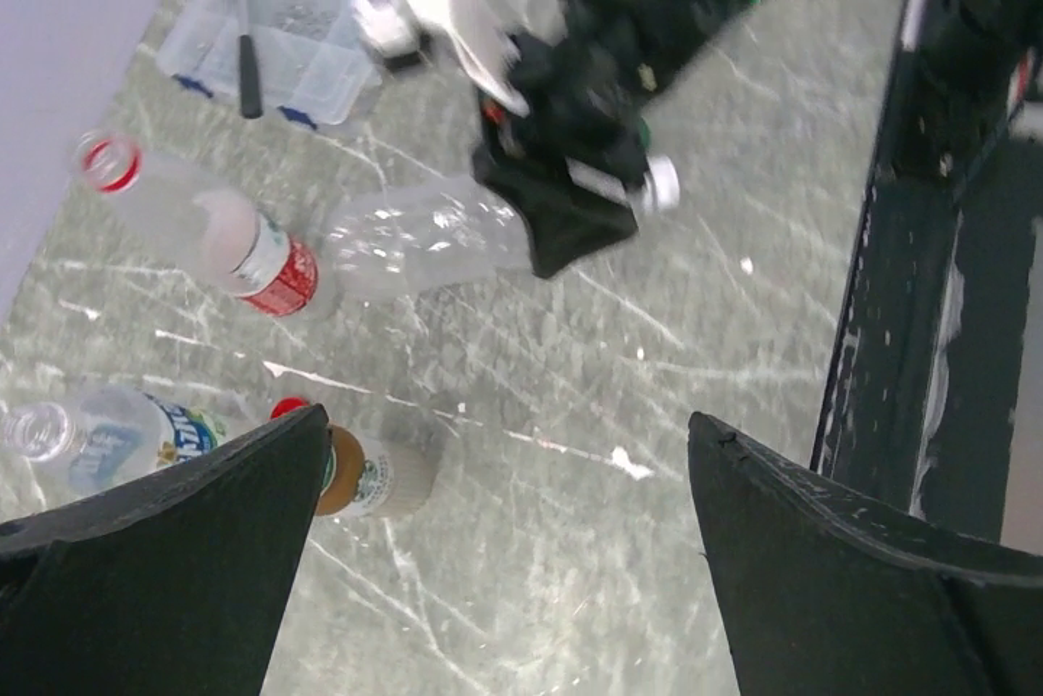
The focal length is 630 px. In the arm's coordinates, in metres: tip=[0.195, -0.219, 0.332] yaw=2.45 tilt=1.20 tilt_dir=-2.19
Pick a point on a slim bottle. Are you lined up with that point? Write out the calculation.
Slim bottle: pixel (197, 224)
Going straight down, the gripper lands at: (599, 507)
Gap right in the picture ~ -0.224 m
Gap up in the picture ~ 0.153 m
Picture right, in the arm's axes = (cos(yaw), sin(yaw)) = (cos(2.45), sin(2.45)) = (-0.770, 0.638)
Picture up, in the arm's axes = (-sin(yaw), cos(yaw)) = (-0.638, -0.770)
Move = gap right * picture right + gap up * picture up = -0.224 * (-0.770, 0.638) + 0.153 * (-0.638, -0.770) = (0.075, -0.261) m
Target = tip + move = (0.195, -0.219) + (0.075, -0.261) = (0.270, -0.480) m
Distance to move = sqrt(0.075**2 + (-0.261)**2) = 0.272 m
Lined up (within 0.02 m)? 0.272 >= 0.02, so no
